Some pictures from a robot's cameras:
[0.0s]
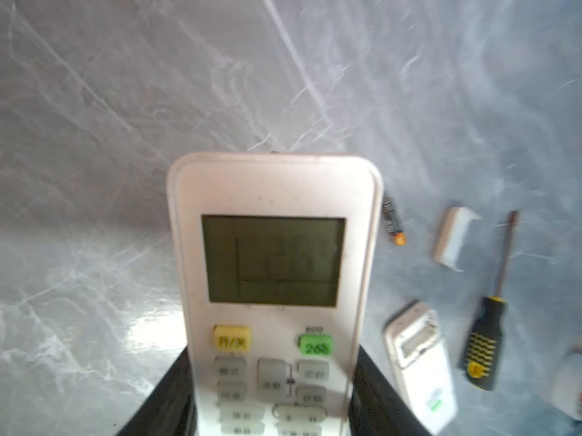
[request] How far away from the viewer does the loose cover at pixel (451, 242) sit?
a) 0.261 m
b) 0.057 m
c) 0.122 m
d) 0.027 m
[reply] a
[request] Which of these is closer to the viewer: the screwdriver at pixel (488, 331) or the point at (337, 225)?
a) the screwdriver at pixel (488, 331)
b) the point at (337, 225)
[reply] b
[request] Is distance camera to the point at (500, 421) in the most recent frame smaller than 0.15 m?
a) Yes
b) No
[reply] b
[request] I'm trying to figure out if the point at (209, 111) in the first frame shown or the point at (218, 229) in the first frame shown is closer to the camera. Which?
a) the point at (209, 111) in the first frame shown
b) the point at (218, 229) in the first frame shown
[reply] b
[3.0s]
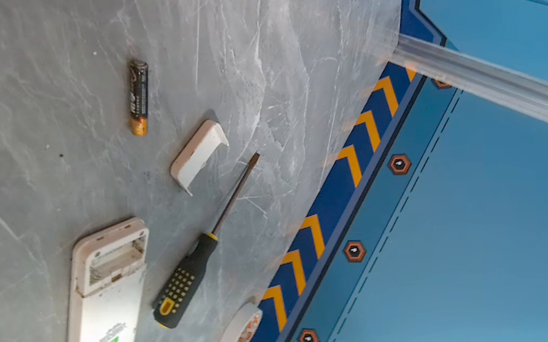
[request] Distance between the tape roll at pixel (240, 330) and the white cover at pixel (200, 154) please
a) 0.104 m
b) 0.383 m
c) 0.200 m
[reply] b
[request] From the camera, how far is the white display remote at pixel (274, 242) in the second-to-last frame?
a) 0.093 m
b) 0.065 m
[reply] b
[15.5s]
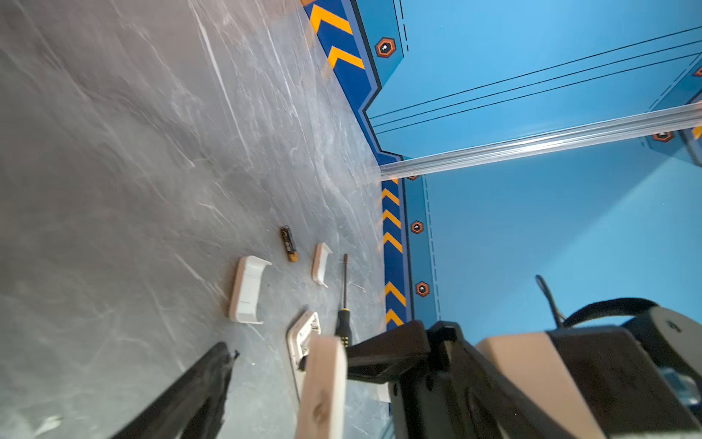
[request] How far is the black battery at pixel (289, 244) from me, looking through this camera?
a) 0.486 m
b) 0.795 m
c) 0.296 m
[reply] c
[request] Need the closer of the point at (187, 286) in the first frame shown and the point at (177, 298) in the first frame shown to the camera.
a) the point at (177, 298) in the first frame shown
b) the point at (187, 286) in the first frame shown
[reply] b
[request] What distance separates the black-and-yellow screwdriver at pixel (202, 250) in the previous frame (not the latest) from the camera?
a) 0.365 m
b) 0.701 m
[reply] a
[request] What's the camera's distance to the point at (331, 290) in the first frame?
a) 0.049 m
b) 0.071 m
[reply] b
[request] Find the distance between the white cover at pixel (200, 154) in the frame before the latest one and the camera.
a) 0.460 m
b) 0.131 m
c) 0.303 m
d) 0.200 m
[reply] c
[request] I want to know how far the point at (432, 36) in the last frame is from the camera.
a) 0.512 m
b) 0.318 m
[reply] a
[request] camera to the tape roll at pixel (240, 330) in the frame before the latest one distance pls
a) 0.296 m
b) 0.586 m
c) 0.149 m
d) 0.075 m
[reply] b
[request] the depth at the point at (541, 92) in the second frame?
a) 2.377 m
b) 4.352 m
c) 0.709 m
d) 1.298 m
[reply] c
